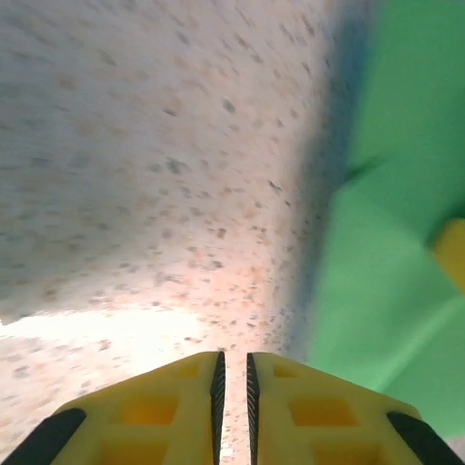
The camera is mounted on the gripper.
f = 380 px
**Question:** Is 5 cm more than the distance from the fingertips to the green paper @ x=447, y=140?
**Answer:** no

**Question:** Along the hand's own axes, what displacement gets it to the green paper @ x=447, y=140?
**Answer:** right by 6.4 cm, up by 4.6 cm and forward by 4.8 cm

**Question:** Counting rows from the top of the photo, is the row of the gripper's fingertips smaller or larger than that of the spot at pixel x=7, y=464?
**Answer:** smaller

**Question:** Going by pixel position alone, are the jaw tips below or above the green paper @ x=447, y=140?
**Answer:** below

